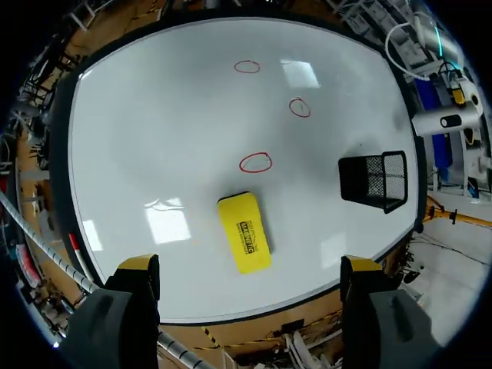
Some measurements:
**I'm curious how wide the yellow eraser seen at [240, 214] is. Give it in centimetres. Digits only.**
4.7

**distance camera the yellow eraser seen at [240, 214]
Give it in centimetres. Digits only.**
19.6

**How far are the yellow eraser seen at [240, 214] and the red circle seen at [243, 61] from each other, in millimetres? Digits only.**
237

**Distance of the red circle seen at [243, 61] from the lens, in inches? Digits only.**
8.0

